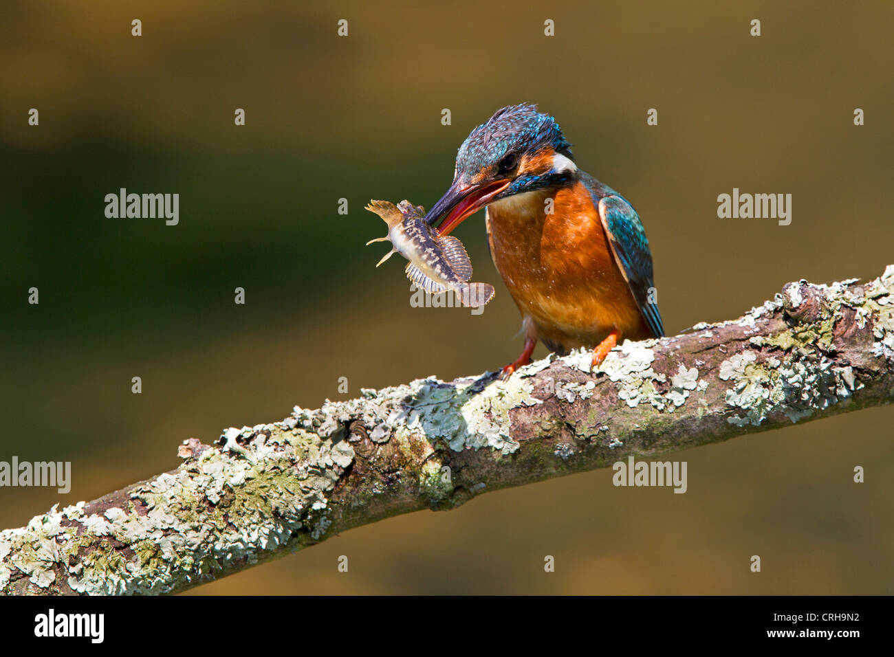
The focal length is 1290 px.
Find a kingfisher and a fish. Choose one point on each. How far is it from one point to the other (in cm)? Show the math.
Kingfisher: at (554, 238), depth ~ 47.0 cm
Fish: at (429, 253), depth ~ 38.0 cm
Difference across the image ~ 4.6 cm
Depth difference = 47.0 - 38.0 = 9.0 cm
Total distance = sqrt(difference across the image**2 + depth difference**2) = sqrt(4.6**2 + 9.0**2) = 10.1 cm
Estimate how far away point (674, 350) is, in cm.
38.1
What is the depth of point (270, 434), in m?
0.38
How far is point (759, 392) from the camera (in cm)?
37.0
